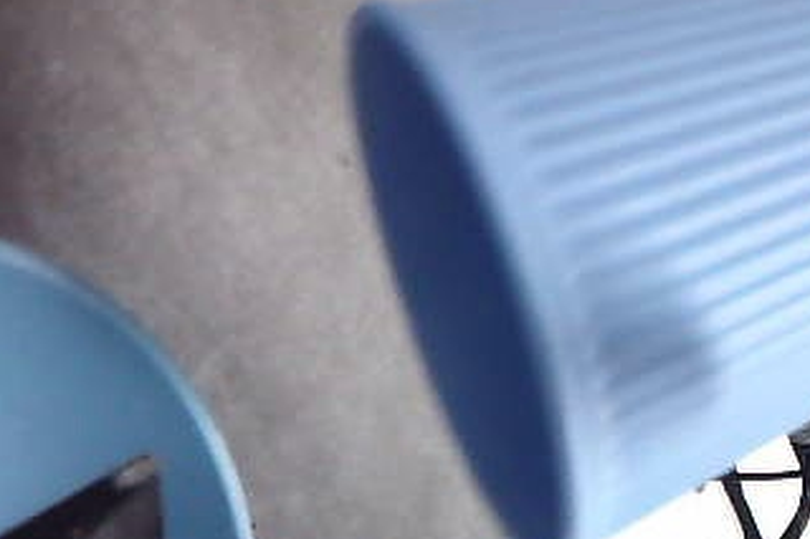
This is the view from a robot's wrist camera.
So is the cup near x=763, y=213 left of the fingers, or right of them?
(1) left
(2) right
2
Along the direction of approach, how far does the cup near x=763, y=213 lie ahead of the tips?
1.1 centimetres
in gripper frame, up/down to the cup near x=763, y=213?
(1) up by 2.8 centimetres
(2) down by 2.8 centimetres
1
